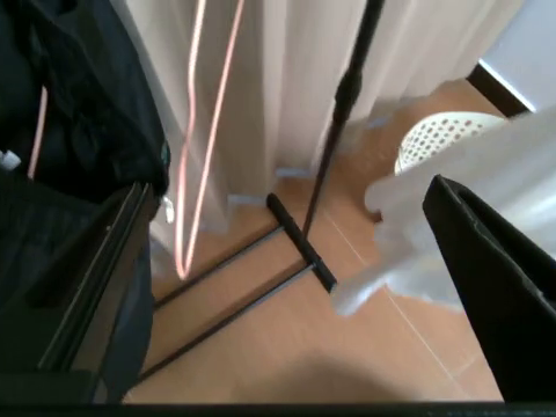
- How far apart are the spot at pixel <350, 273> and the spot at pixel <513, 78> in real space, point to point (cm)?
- Around 94.5 cm, point to point.
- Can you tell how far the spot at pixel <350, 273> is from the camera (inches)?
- It's roughly 50.5 in from the lens.
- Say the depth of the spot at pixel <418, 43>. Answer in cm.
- Estimated at 109.8 cm.
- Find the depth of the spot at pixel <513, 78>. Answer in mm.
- Estimated at 1421 mm.
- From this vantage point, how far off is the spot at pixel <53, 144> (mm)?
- The camera is 330 mm from the spot at pixel <53, 144>.
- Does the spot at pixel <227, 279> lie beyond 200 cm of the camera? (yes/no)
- No
